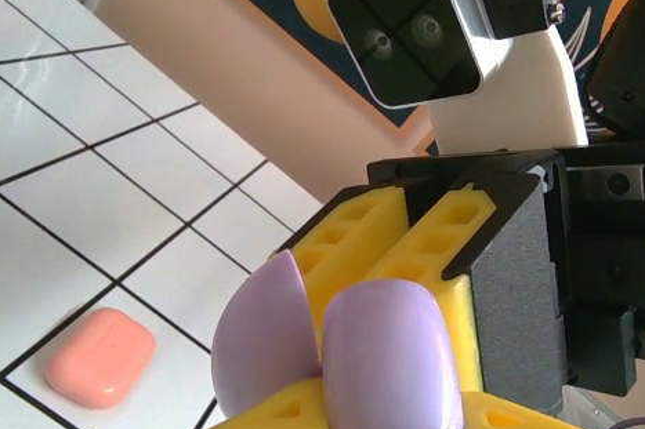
Width of the coral-pink case at (97, 356) please.

4.3 cm

depth of the coral-pink case at (97, 356)

29.7 cm

